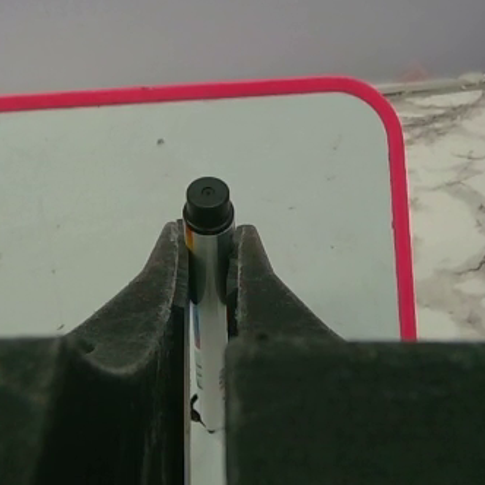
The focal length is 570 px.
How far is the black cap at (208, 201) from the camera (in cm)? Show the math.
Physical size ≈ 1.2 cm
Opposite edges: (208, 177), (208, 233)
Size in the image = 233 - 177 = 56 px
Distance = focal length × physical size / size in the image = 570 × 1.2 / 56 = 12.2 cm
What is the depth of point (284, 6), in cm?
58.6
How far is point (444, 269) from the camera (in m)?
0.435
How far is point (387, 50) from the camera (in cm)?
63.0
